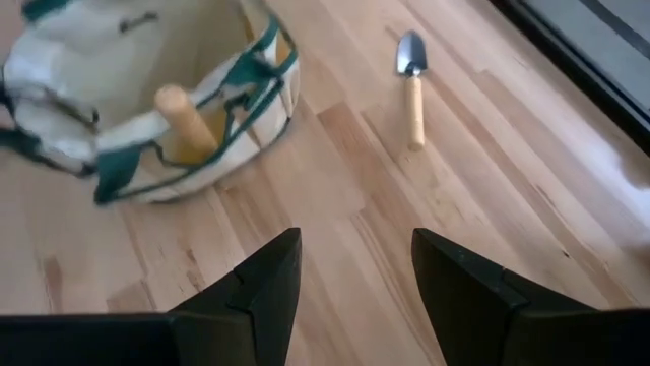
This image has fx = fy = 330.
To get to the wooden handle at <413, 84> in this view, which way must the bag at <103, 50> slide, left or right?
right
Considering only up and down in the image, which one takes the gripper away from the wooden handle?
down
